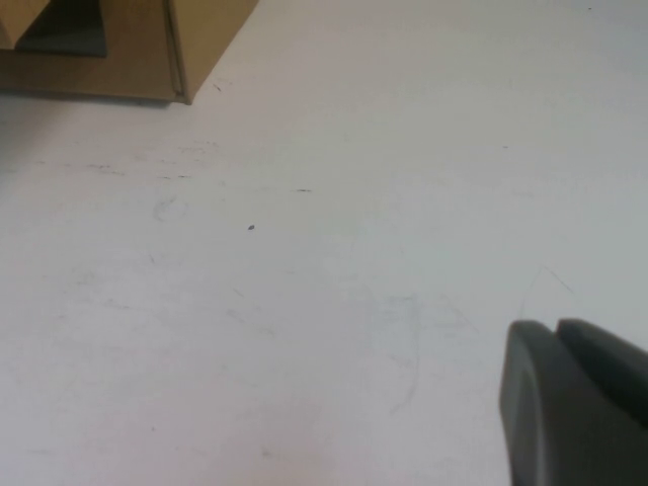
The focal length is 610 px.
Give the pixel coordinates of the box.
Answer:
[193, 39]

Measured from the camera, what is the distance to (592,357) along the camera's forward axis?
9.3 cm

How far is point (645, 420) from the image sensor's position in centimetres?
7.0

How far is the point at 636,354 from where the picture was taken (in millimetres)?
94

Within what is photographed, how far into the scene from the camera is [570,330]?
4.21 inches

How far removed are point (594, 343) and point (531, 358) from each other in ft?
0.038

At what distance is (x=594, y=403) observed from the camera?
75 millimetres

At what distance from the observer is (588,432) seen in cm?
6.5

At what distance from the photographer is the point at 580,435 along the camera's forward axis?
0.210 feet

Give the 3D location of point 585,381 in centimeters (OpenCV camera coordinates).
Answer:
(3.6, 1.8, 8.3)

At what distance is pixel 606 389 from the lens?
0.081m

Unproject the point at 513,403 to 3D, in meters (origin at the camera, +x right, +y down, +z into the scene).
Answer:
(0.035, 0.027, 0.110)

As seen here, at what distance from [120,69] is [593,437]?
317 mm
